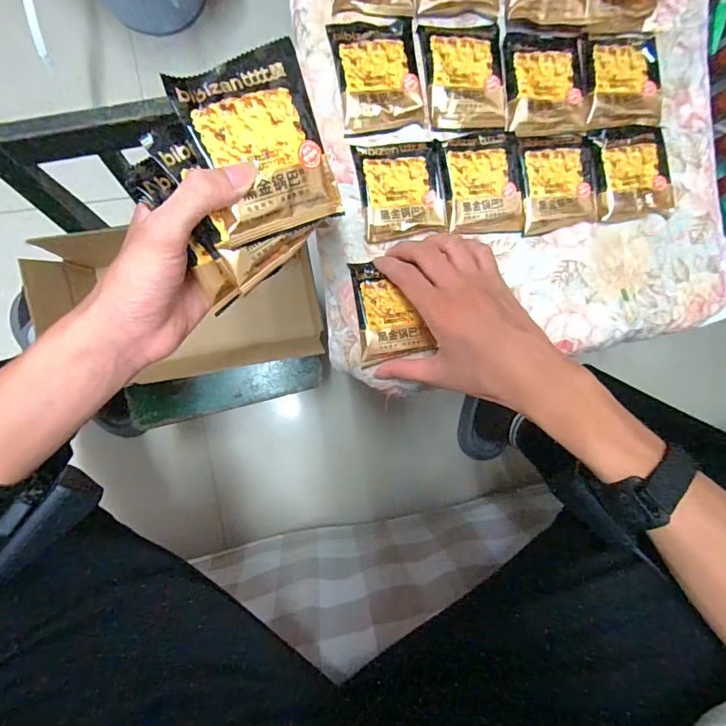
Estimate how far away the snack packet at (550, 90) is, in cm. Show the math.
Edge pixels: (544, 32), (544, 136)
Actual size ≈ 9.8 cm
Size in the image = 136 - 32 = 104 px
Focal length ≈ 440 px
Depth = focal length * actual size / size in the image = 440 * 9.8 / 104 = 41.5 cm
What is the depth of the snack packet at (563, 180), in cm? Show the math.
Edge pixels: (545, 139), (545, 234)
Actual size ≈ 9.0 cm
Size in the image = 234 - 139 = 95 px
Depth = focal length * actual size / size in the image = 440 * 9.0 / 95 = 41.7 cm
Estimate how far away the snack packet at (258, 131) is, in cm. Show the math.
Edge pixels: (229, 59), (281, 232)
Actual size ≈ 10.4 cm
Size in the image = sqrt((281 - 229)^2 + (232 - 59)^2) = 181 px
Depth = focal length * actual size / size in the image = 440 * 10.4 / 181 = 25.3 cm
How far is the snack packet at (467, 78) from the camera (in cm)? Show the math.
Edge pixels: (461, 28), (461, 131)
Actual size ≈ 9.3 cm
Size in the image = 131 - 28 = 103 px
Depth = focal length * actual size / size in the image = 440 * 9.3 / 103 = 39.7 cm
